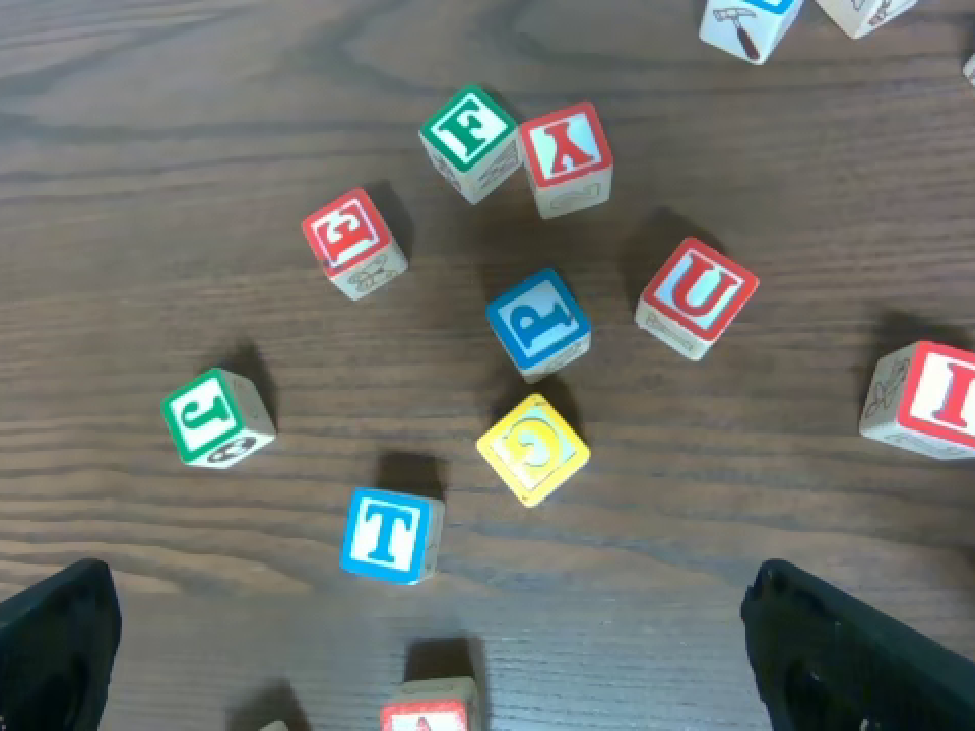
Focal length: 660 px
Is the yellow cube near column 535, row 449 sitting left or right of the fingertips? Compared with the jaws, the yellow cube near column 535, row 449 is off to the right.
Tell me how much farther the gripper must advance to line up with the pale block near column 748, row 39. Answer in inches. In the gripper's forward direction, the gap from the tips to the pale block near column 748, row 39 measures 8.8 inches.
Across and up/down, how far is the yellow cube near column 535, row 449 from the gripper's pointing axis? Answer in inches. The in-plane displacement from the gripper axis to the yellow cube near column 535, row 449 amounts to 1.5 inches right and 2.2 inches down.
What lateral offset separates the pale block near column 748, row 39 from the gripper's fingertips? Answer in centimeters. Relative to the jaws, the side-to-side position of the pale block near column 748, row 39 is 13.1 centimeters right.
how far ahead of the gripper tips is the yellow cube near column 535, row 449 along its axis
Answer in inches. Along the tool axis, the yellow cube near column 535, row 449 sits beyond the tool tip by 5.0 inches.
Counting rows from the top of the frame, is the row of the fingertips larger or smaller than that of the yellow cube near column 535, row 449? The row number is larger for the fingertips.
